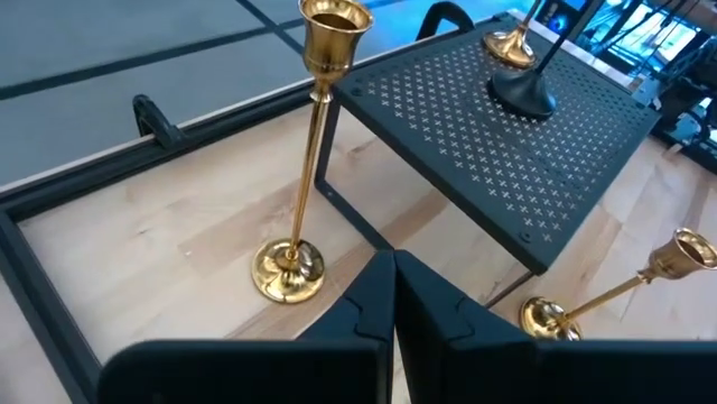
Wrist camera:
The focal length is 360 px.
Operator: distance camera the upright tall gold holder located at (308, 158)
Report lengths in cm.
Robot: 23.6 centimetres
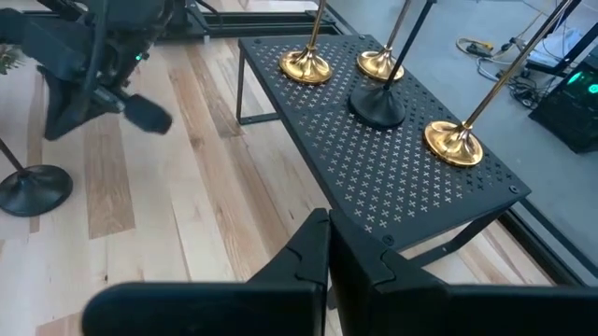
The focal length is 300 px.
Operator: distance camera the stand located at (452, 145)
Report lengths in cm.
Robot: 31.1 centimetres
